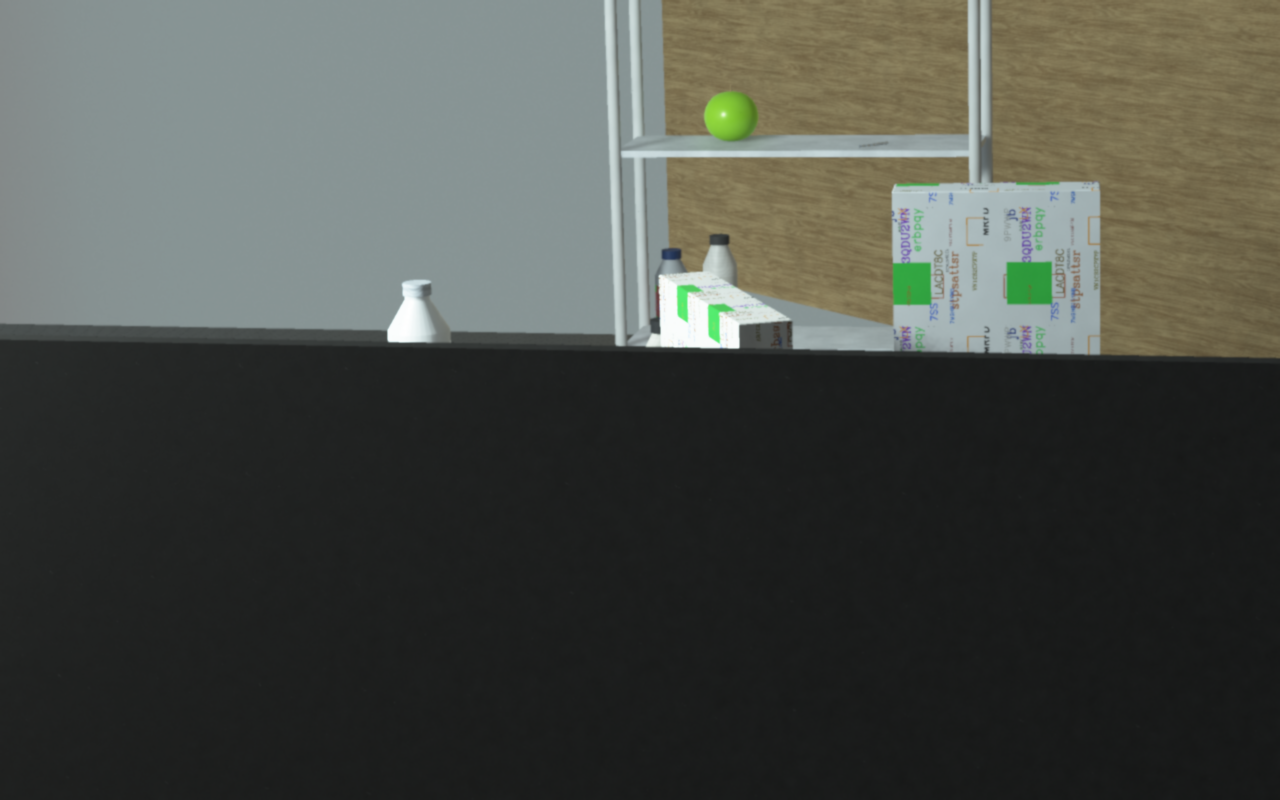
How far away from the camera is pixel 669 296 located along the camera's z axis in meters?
3.011

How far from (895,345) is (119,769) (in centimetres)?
90.2

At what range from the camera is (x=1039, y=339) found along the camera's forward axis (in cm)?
298.3

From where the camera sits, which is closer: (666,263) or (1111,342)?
(666,263)

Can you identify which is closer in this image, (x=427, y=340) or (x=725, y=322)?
(x=725, y=322)

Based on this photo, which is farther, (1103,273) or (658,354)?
(1103,273)

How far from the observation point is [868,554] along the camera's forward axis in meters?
2.341

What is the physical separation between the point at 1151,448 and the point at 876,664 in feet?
0.898

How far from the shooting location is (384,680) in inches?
96.90

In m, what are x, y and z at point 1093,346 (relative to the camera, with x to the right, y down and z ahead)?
(0.441, -0.052, 2.977)

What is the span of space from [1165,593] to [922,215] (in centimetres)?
76.2

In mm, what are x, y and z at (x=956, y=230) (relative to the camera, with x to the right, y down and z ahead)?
(307, -165, 2970)

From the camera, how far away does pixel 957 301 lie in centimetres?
298.5

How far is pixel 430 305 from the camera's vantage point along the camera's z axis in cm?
322.8

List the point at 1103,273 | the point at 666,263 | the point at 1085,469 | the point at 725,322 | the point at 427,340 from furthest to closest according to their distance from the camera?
1. the point at 1103,273
2. the point at 666,263
3. the point at 427,340
4. the point at 725,322
5. the point at 1085,469

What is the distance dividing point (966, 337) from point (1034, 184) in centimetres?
16.4

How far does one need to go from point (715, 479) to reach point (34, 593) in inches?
23.15

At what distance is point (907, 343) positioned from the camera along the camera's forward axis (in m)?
3.001

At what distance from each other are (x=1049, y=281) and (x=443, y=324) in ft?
2.166

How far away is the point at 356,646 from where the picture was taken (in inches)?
96.87

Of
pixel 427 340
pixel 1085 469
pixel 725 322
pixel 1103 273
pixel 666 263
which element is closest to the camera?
pixel 1085 469

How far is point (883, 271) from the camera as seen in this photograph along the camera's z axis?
7643 millimetres

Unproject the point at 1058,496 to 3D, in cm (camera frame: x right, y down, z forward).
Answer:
(31.4, 7.2, 229.6)
